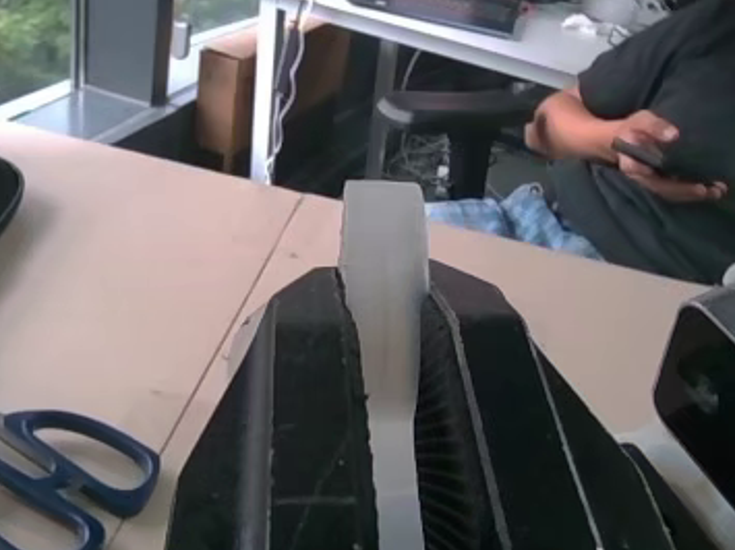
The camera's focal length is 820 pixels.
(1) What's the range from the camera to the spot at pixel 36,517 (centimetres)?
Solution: 33.6 centimetres
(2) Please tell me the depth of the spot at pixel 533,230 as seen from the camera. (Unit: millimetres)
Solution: 1022 millimetres
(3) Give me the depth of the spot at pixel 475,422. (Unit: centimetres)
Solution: 7.0 centimetres
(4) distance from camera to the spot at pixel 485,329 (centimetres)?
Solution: 8.0 centimetres
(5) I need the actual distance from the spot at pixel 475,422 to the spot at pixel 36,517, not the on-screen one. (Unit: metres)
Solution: 0.317 metres
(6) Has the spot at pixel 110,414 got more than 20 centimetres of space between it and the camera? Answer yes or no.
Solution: yes
